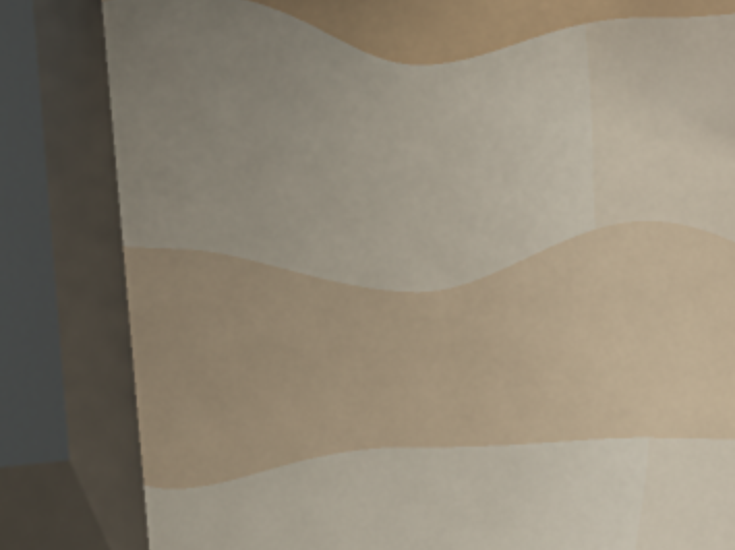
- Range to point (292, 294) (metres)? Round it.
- 0.47 meters.
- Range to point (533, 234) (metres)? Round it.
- 0.48 meters.
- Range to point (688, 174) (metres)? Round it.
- 0.48 meters.
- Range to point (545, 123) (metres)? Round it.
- 0.48 meters.
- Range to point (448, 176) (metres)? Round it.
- 0.48 meters.
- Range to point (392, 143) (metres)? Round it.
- 0.48 meters.
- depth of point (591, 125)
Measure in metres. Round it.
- 0.48 meters.
